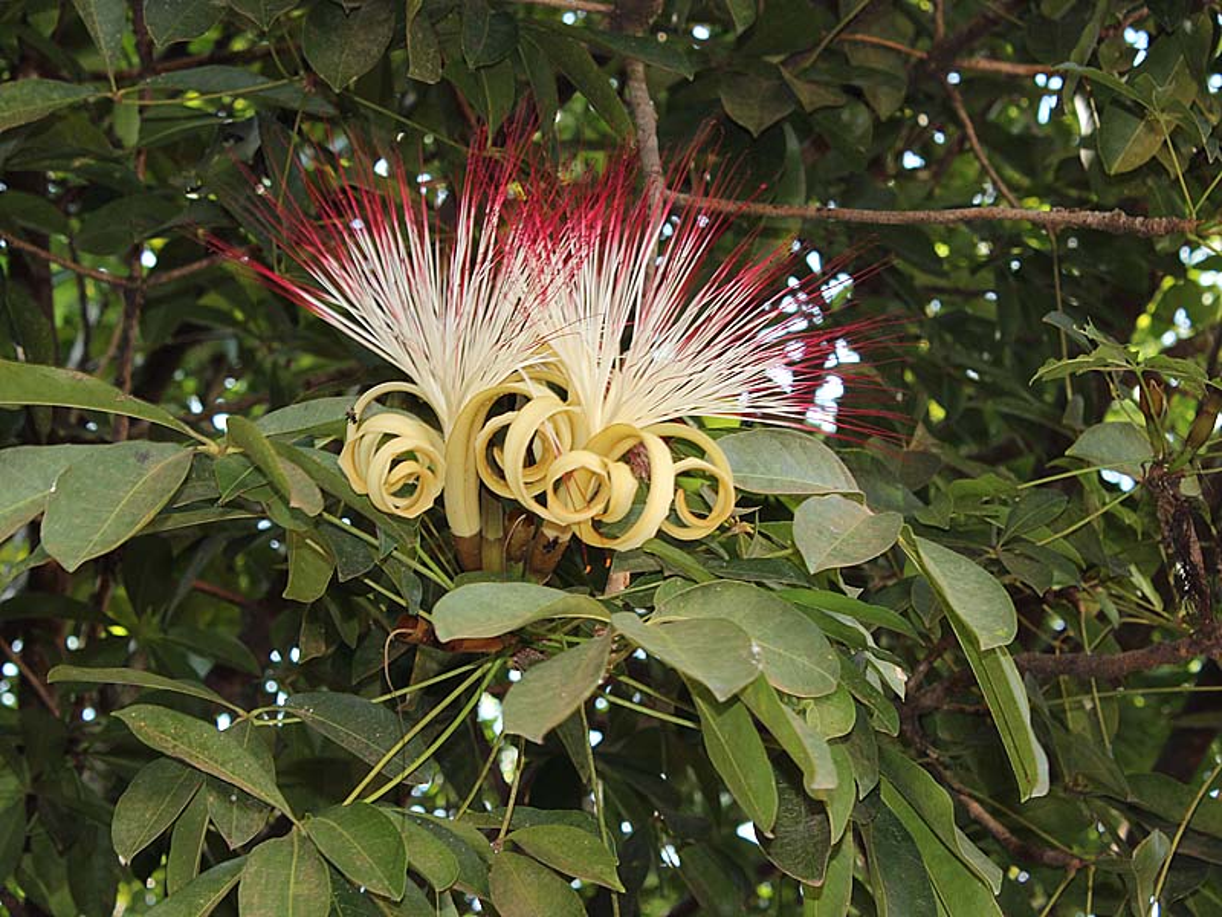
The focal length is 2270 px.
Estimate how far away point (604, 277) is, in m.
1.073
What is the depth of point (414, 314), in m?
1.078
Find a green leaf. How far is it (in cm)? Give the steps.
Location: (135, 682)
Opposite edges: (51, 670), (245, 711)
Apparent span = sqrt((245 - 51)^2 + (711 - 670)^2) = 198 px
Real span ≈ 8.7 cm
Depth = focal length * real span / apparent span = 2270 * 8.7 / 198 = 99.7 cm
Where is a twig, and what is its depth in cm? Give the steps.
Location: (958, 214)
Opposite edges: (674, 196), (1196, 223)
Apparent span = sqrt((1196 - 674)^2 + (223 - 196)^2) = 523 px
Real span ≈ 28.7 cm
Depth = focal length * real span / apparent span = 2270 * 28.7 / 523 = 124.6 cm
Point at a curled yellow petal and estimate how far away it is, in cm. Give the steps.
Location: (393, 456)
Opposite edges: (365, 393), (419, 514)
Apparent span = sqrt((419 - 365)^2 + (514 - 393)^2) = 133 px
Real span ≈ 5.9 cm
Depth = focal length * real span / apparent span = 2270 * 5.9 / 133 = 100.7 cm
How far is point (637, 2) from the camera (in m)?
1.346
